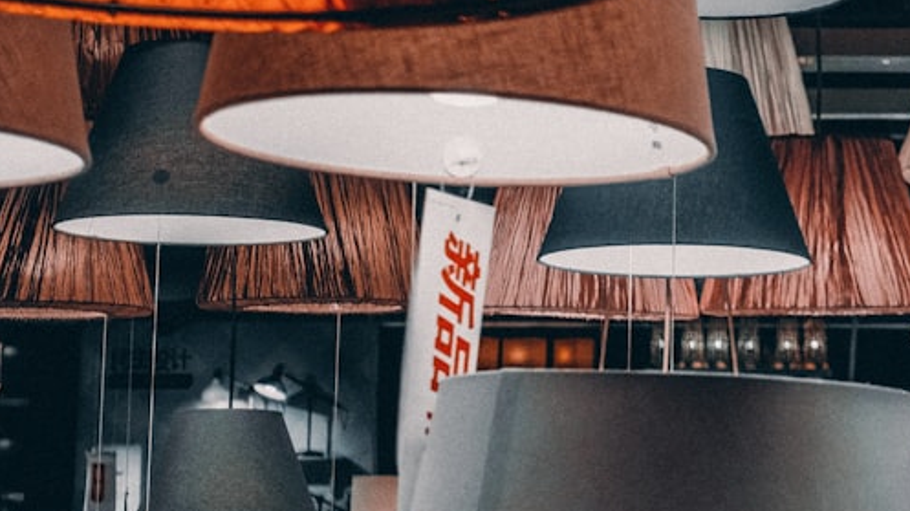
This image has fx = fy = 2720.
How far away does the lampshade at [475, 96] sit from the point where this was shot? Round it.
257 cm
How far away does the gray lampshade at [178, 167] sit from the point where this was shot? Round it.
405 cm
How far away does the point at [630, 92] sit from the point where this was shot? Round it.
237 cm
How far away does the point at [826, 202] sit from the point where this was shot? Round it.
438 cm
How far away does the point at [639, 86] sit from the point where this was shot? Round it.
238 cm
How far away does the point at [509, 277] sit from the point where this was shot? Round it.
447 cm
